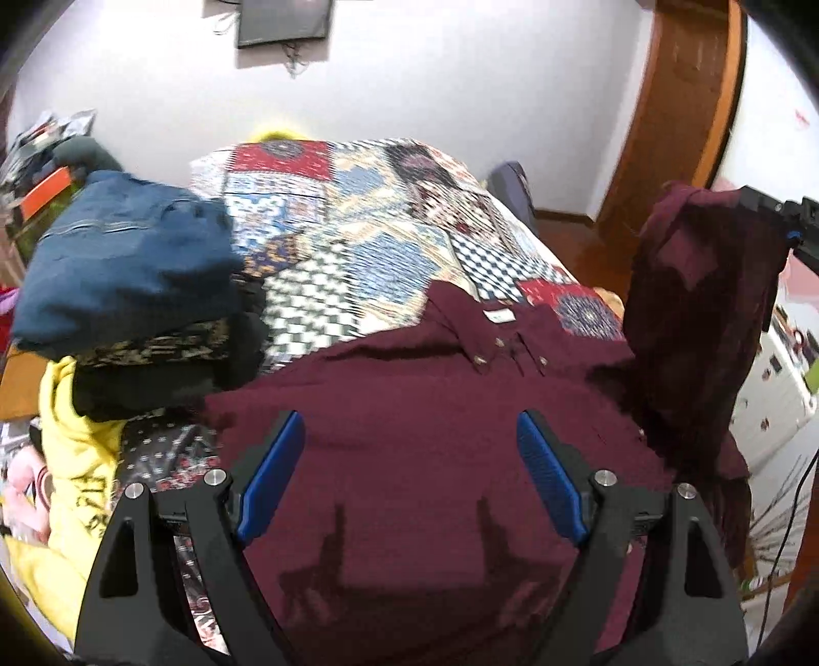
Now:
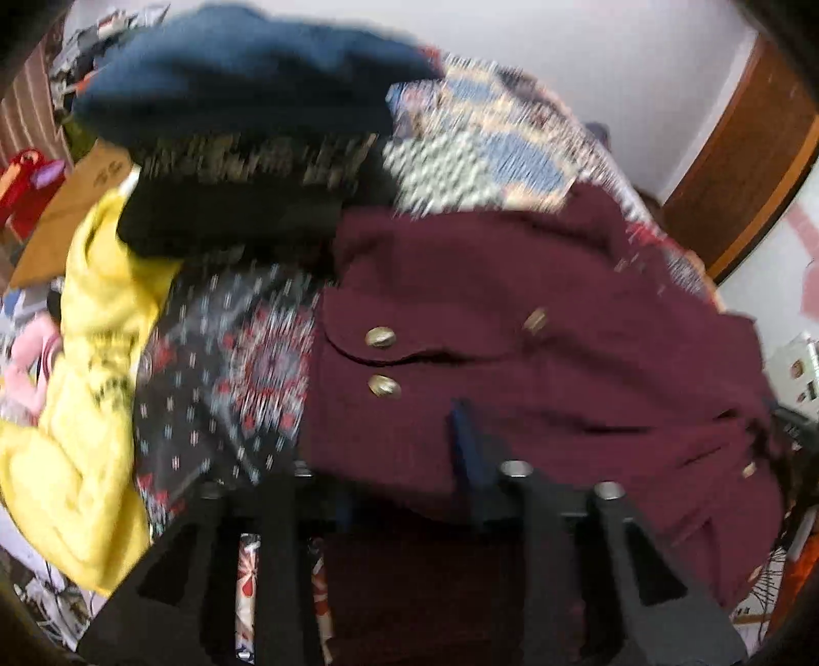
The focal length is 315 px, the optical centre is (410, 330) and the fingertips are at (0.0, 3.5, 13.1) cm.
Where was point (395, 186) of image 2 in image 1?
[265, 334]
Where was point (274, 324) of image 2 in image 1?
[194, 470]
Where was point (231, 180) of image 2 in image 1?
[136, 363]
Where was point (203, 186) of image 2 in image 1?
[120, 366]
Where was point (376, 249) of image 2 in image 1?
[235, 422]
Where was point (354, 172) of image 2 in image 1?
[223, 340]
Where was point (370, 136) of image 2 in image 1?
[220, 318]
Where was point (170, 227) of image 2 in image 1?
[107, 402]
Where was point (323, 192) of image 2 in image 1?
[203, 361]
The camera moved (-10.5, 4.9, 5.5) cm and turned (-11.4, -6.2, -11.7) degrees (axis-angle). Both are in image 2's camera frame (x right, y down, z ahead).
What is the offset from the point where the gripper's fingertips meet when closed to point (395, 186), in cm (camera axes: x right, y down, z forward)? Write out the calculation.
In image 1: (265, 334)
Lens distortion: too large to triangulate
Depth ≈ 27.6 cm
Right of the camera ≈ -1.4 cm
Down from the camera ≈ -13.7 cm
Offset = (right, down, depth) - fingertips = (-1.4, -13.7, 27.6) - (0.0, 3.5, 13.1) = (-1.4, -17.2, 14.5) cm
Would closing now pinch that exact spot? no
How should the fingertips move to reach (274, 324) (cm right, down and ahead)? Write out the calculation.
In image 1: (194, 470)
Lens distortion: too large to triangulate
Depth ≈ 22.4 cm
Right of the camera ≈ -10.3 cm
Down from the camera ≈ -0.5 cm
Offset = (right, down, depth) - fingertips = (-10.3, -0.5, 22.4) - (0.0, 3.5, 13.1) = (-10.3, -4.0, 9.3) cm
Would closing now pinch that exact spot? no
